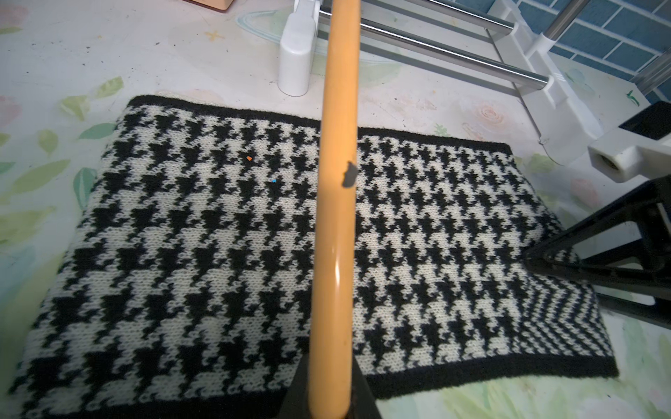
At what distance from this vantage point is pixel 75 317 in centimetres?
12.6

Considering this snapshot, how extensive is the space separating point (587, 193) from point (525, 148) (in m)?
0.083

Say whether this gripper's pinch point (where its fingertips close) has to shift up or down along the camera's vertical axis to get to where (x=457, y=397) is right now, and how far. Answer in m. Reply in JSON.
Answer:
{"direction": "down", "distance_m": 0.056}

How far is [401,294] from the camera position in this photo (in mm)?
171

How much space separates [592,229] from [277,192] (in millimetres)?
238

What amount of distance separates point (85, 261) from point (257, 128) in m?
0.147

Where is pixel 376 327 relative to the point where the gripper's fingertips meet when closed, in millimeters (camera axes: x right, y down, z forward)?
(32, 15, 62)

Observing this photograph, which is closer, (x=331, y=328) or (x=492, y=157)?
(x=331, y=328)

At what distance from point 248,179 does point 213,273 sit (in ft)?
0.235

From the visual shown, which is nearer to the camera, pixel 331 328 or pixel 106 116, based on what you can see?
pixel 331 328

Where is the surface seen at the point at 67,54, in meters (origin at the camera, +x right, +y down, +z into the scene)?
(-0.239, -0.146, 0.215)

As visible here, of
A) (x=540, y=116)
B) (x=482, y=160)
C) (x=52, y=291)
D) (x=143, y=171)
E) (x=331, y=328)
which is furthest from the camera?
(x=540, y=116)

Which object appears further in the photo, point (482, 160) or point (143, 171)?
point (482, 160)

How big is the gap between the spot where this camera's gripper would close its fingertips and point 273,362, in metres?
0.056

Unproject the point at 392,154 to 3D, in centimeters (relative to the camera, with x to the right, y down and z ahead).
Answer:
(6.4, -6.4, 23.2)

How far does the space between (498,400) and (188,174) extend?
0.265 m

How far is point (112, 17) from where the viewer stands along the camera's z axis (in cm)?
24.7

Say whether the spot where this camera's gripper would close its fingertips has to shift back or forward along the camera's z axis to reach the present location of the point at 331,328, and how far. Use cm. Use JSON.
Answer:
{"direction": "back", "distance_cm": 3.3}

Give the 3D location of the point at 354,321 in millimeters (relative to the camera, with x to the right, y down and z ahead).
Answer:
(18, 62, 158)

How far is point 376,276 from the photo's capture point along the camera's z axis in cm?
17.3

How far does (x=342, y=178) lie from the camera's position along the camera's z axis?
0.064 meters

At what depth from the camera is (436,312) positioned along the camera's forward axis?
170mm

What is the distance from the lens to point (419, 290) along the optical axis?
0.175m

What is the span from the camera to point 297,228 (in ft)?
0.575

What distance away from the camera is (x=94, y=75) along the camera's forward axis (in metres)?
0.210

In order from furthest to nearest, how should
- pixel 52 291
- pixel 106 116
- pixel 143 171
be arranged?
1. pixel 106 116
2. pixel 143 171
3. pixel 52 291

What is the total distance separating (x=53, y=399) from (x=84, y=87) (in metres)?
0.226
